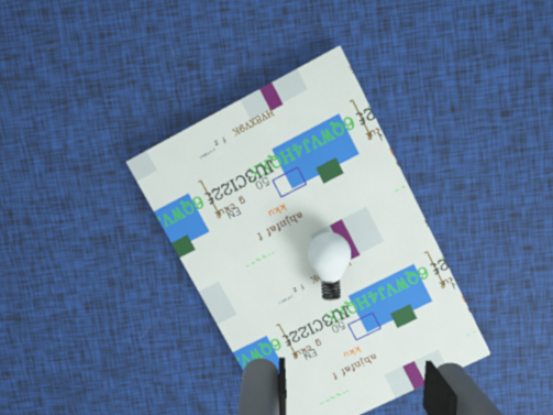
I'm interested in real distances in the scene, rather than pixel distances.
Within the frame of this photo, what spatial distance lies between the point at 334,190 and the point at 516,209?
0.116 meters

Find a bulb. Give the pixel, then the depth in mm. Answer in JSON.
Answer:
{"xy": [329, 262], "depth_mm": 264}

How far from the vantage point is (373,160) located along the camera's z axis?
28.0cm

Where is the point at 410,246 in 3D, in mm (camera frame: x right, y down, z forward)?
(83, 24, 287)

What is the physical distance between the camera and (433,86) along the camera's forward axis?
11.15 inches

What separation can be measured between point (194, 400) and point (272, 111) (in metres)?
0.199

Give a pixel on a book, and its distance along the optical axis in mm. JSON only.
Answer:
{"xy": [265, 221], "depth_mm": 287}

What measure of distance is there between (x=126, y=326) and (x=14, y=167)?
12.5 cm

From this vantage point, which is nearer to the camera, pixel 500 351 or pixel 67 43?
pixel 67 43

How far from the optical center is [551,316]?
0.302 metres

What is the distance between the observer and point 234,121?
0.279m

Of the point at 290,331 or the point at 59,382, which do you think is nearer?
the point at 290,331

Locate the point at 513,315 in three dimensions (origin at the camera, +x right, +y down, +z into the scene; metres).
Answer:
(0.154, 0.070, 0.302)

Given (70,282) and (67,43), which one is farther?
(70,282)

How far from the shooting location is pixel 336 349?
298 millimetres

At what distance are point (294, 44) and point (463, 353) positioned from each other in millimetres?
220

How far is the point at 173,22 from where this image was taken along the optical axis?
0.282 m

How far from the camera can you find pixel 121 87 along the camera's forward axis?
11.35 inches

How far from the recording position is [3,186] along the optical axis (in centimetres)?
29.9
